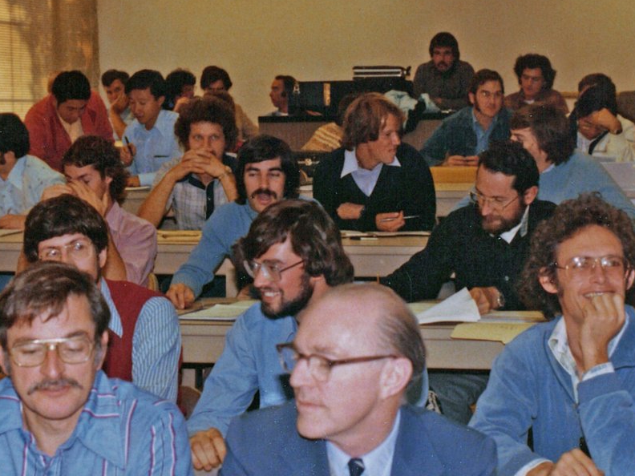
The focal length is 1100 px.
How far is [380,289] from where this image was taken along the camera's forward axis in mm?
1693

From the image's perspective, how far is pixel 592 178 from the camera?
4649 millimetres

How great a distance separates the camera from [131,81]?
715 centimetres

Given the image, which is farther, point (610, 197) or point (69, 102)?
point (69, 102)

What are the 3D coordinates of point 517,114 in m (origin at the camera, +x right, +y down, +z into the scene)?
(0.87, -0.53, 4.77)

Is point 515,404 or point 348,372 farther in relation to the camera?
point 515,404

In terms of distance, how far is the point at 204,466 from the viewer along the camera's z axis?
2306 millimetres

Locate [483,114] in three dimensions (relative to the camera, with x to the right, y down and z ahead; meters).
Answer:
(1.05, -0.78, 6.98)

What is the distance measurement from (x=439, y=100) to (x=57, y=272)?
7.25m

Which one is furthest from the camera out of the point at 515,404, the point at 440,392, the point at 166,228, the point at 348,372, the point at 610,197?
the point at 166,228

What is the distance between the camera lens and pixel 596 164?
4775 mm

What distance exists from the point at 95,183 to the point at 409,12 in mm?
7604

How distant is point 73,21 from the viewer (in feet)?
38.1

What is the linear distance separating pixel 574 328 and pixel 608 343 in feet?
0.25

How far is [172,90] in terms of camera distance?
848cm

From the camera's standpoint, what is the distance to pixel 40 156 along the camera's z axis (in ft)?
23.0

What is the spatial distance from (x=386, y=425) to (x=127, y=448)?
458mm

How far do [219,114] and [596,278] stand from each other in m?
3.24

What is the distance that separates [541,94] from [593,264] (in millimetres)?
5310

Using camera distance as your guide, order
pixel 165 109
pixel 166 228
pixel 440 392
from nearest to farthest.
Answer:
pixel 440 392, pixel 166 228, pixel 165 109

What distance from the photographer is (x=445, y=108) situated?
347 inches

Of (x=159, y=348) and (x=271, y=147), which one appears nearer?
(x=159, y=348)

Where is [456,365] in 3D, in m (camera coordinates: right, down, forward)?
(0.42, 0.38, 3.29)
